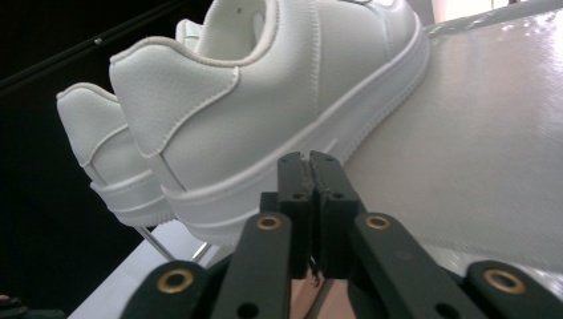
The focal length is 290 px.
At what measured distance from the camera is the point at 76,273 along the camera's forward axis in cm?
112.8

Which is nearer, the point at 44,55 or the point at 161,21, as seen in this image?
the point at 44,55

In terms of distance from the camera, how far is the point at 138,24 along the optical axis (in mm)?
1121

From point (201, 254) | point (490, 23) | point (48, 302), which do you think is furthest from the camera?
point (48, 302)

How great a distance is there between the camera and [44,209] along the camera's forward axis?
1047 millimetres

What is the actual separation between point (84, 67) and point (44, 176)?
16.53 inches

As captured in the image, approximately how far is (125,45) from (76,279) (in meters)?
0.937

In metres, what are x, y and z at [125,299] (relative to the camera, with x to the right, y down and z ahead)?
(-0.245, 0.221, 0.451)

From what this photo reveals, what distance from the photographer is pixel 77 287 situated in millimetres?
1138

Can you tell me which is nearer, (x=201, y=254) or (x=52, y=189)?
(x=201, y=254)

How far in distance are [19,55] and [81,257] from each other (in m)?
0.757

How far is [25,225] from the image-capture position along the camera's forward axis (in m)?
1.018

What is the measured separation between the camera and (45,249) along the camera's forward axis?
106.0 cm

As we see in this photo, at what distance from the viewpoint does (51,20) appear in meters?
0.967

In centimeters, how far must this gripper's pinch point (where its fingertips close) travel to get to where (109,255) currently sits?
136.7

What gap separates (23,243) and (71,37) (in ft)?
2.455

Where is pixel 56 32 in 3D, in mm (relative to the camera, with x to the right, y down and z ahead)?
(-768, -432, 979)

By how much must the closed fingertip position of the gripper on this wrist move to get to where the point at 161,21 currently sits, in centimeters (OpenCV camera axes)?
(-49.7, -56.6, 105.8)

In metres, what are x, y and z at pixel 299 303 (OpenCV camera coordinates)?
(0.018, 0.140, 0.279)

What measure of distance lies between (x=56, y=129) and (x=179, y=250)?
2.881ft

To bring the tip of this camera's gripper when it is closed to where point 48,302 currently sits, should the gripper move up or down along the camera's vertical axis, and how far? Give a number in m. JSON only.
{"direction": "down", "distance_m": 0.533}

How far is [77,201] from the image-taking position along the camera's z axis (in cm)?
110.9

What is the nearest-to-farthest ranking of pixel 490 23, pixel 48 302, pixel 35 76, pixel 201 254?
pixel 490 23, pixel 201 254, pixel 35 76, pixel 48 302

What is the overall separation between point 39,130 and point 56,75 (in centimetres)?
20.4

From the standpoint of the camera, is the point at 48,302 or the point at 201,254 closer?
the point at 201,254

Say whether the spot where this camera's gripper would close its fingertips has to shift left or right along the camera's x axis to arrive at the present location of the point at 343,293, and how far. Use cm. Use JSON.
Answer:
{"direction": "right", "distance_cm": 4.9}

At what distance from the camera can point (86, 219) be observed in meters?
1.135
